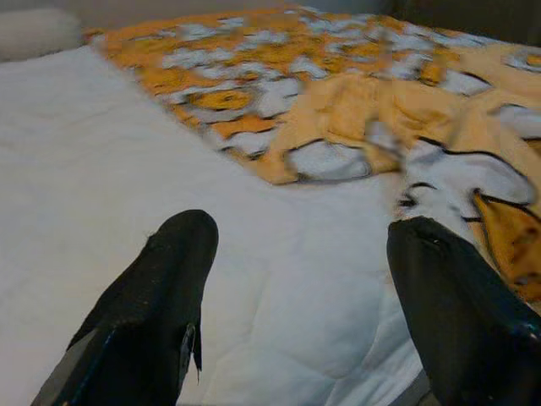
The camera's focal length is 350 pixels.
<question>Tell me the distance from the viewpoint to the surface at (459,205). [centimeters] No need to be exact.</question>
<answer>I'd estimate 40 centimeters.</answer>
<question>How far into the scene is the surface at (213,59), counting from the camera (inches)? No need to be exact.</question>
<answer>33 inches.</answer>
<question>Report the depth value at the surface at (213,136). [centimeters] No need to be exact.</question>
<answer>Maybe 55 centimeters.</answer>
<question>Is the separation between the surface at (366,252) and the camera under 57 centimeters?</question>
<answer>yep</answer>
